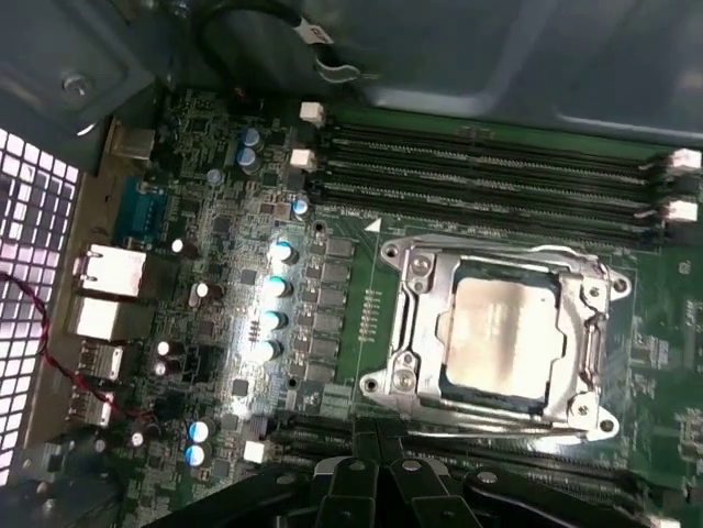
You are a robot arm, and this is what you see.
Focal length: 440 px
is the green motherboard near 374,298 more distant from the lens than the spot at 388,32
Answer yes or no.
Yes
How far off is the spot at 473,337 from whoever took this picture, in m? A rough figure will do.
Somewhere near 0.17 m.
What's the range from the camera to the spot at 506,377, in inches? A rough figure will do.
Looks like 7 in.
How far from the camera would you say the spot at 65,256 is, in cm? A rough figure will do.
That's 16 cm.
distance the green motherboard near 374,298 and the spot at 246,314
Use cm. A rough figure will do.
roughly 6 cm
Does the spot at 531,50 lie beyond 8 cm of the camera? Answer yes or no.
Yes
